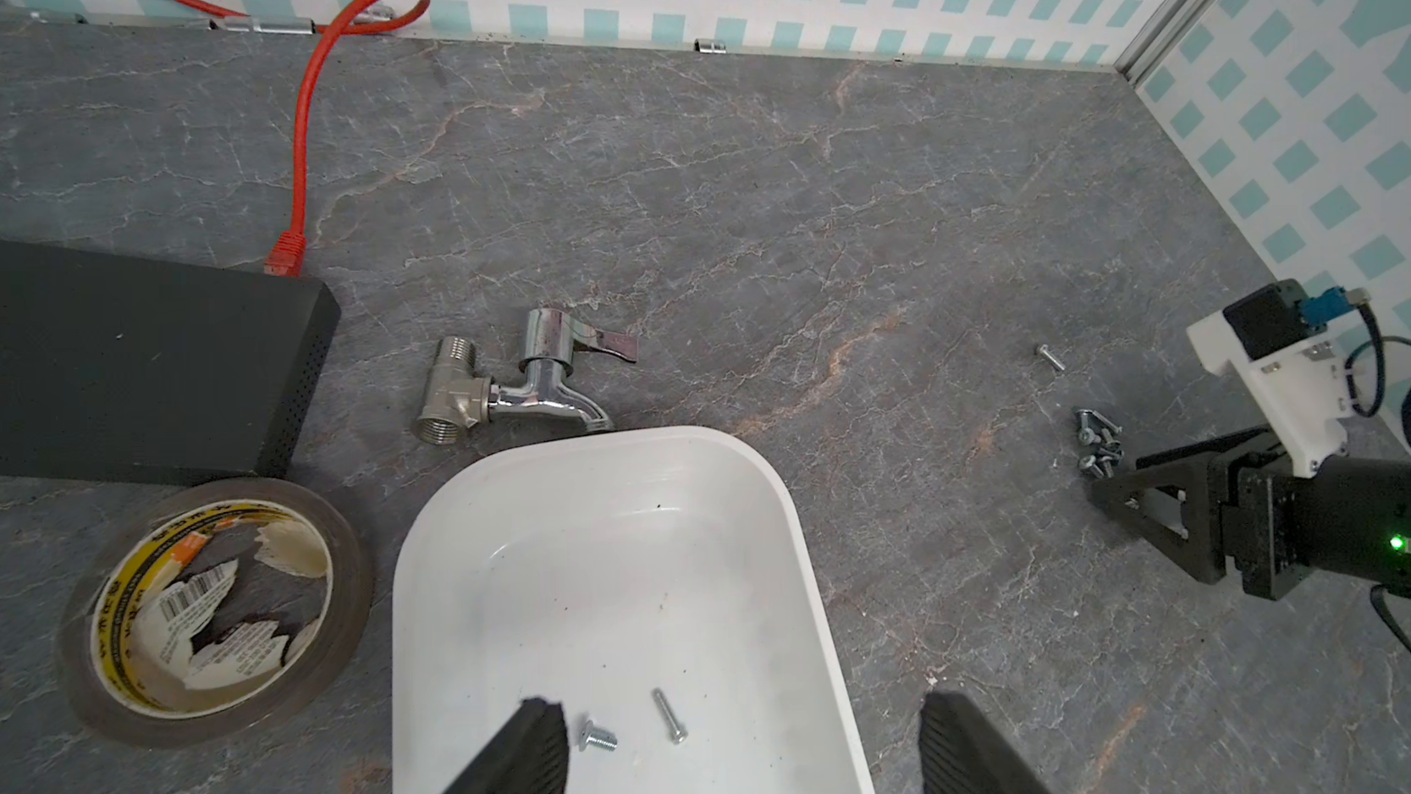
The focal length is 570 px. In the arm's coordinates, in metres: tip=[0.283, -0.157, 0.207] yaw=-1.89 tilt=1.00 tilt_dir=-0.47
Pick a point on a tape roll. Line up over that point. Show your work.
Tape roll: pixel (132, 703)
Where the gripper would land: (639, 747)
Gap right in the image ~ -0.191 m
Gap up in the image ~ 0.013 m
Image right, in the arm's axes = (cos(yaw), sin(yaw)) = (cos(-1.89), sin(-1.89)) = (-0.314, -0.949)
Image up, in the arm's axes = (-sin(yaw), cos(yaw)) = (0.949, -0.314)
Move = gap right * image right + gap up * image up = -0.191 * (-0.314, -0.949) + 0.013 * (0.949, -0.314) = (0.072, 0.177) m
Target = tip + move = (0.283, -0.157) + (0.072, 0.177) = (0.355, 0.020) m
Length of the move = sqrt(0.072**2 + 0.177**2) = 0.191 m
Lined up before moving (within 0.02 m)? 0.191 >= 0.02, so no
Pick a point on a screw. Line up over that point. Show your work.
Screw: pixel (595, 735)
Where the gripper would land: (639, 747)
Gap right in the image ~ -0.020 m
Gap up in the image ~ 0.005 m
Image right, in the arm's axes = (cos(yaw), sin(yaw)) = (cos(-1.89), sin(-1.89)) = (-0.314, -0.949)
Image up, in the arm's axes = (-sin(yaw), cos(yaw)) = (0.949, -0.314)
Move = gap right * image right + gap up * image up = -0.020 * (-0.314, -0.949) + 0.005 * (0.949, -0.314) = (0.011, 0.017) m
Target = tip + move = (0.283, -0.157) + (0.011, 0.017) = (0.294, -0.140) m
Length of the move = sqrt(0.011**2 + 0.017**2) = 0.02025 m
Lined up before moving (within 0.02 m)? 0.02025 >= 0.02, so no
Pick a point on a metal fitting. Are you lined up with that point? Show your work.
Metal fitting: pixel (454, 393)
Where the gripper would land: (639, 747)
Gap right in the image ~ -0.107 m
Gap up in the image ~ 0.148 m
Image right, in the arm's axes = (cos(yaw), sin(yaw)) = (cos(-1.89), sin(-1.89)) = (-0.314, -0.949)
Image up, in the arm's axes = (-sin(yaw), cos(yaw)) = (0.949, -0.314)
Move = gap right * image right + gap up * image up = -0.107 * (-0.314, -0.949) + 0.148 * (0.949, -0.314) = (0.174, 0.055) m
Target = tip + move = (0.283, -0.157) + (0.174, 0.055) = (0.457, -0.102) m
Length of the move = sqrt(0.174**2 + 0.055**2) = 0.182 m
Lined up (within 0.02 m)? 0.182 >= 0.02, so no
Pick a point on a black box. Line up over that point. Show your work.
Black box: pixel (93, 365)
Where the gripper would land: (639, 747)
Gap right in the image ~ -0.254 m
Gap up in the image ~ 0.138 m
Image right, in the arm's axes = (cos(yaw), sin(yaw)) = (cos(-1.89), sin(-1.89)) = (-0.314, -0.949)
Image up, in the arm's axes = (-sin(yaw), cos(yaw)) = (0.949, -0.314)
Move = gap right * image right + gap up * image up = -0.254 * (-0.314, -0.949) + 0.138 * (0.949, -0.314) = (0.211, 0.198) m
Target = tip + move = (0.283, -0.157) + (0.211, 0.198) = (0.494, 0.041) m
Length of the move = sqrt(0.211**2 + 0.198**2) = 0.289 m
Lined up before moving (within 0.02 m)? 0.289 >= 0.02, so no
